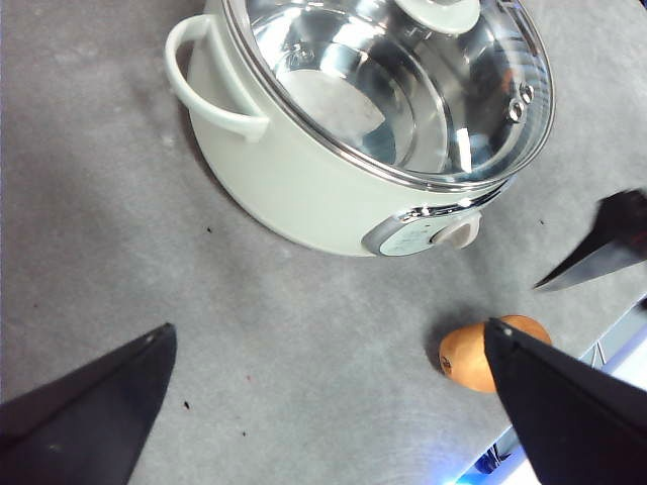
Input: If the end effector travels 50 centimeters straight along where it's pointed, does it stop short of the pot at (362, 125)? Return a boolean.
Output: False
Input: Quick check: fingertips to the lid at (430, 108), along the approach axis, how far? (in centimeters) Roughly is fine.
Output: 31 centimeters.
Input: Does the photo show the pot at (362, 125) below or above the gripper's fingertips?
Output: Above.
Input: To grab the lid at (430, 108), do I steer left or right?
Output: Right.
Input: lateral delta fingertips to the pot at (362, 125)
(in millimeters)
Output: Right by 29 millimeters.
